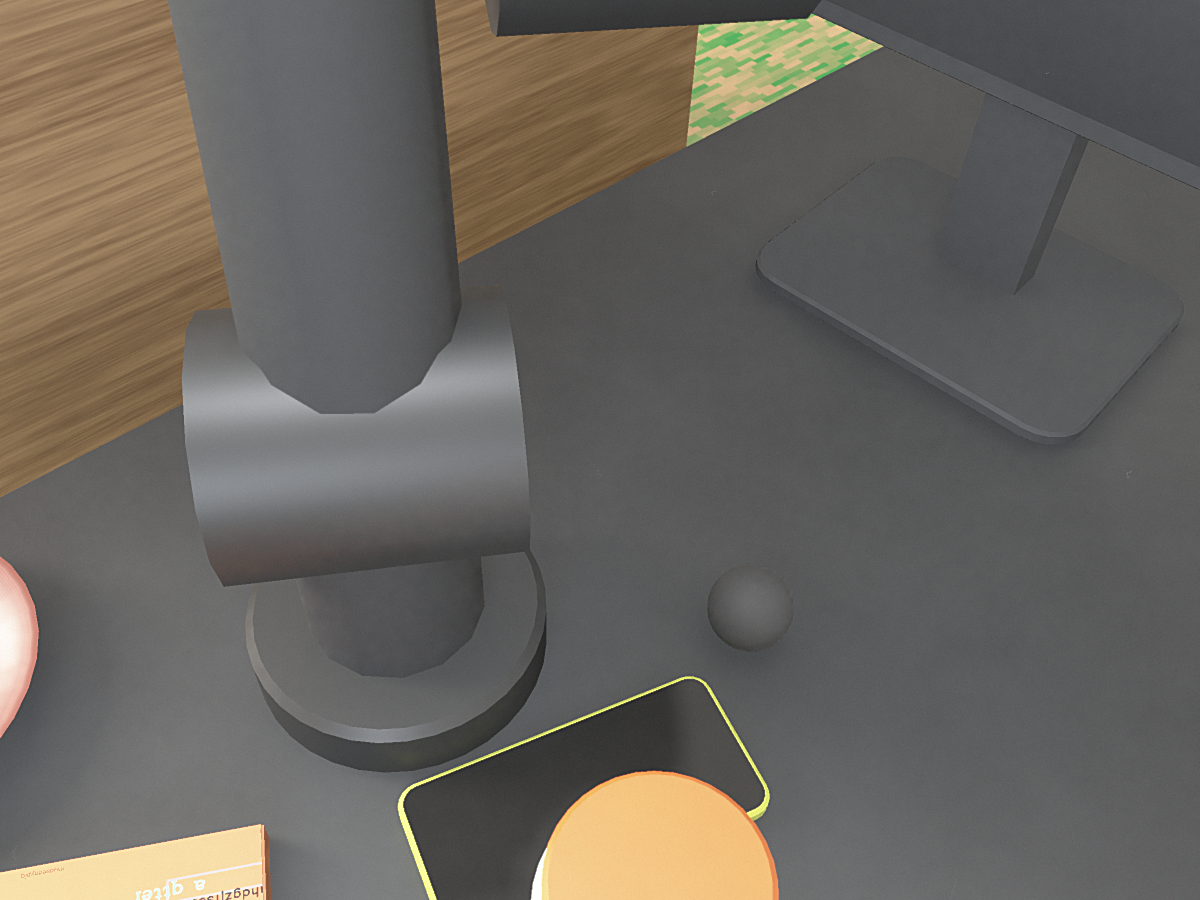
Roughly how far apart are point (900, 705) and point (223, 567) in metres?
0.306

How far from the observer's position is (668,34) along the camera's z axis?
3.695ft

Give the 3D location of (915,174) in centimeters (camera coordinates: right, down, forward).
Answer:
(21.0, -18.3, 78.3)

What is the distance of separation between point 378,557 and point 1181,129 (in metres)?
0.438

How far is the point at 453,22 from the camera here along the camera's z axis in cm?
94.1

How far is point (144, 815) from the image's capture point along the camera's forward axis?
1.605 feet

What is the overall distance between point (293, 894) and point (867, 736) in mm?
252

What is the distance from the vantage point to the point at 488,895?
46.4 cm

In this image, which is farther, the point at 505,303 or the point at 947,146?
the point at 947,146

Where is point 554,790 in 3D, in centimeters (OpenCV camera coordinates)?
(-1.9, 14.3, 49.3)

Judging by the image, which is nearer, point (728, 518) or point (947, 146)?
point (728, 518)

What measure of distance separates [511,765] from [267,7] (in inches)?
12.49

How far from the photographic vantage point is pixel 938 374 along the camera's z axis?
2.168 ft

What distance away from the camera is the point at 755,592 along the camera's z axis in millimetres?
525

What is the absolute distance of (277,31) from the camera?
31.9cm

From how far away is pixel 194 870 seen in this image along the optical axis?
1.516ft

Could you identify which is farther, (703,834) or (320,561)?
(320,561)
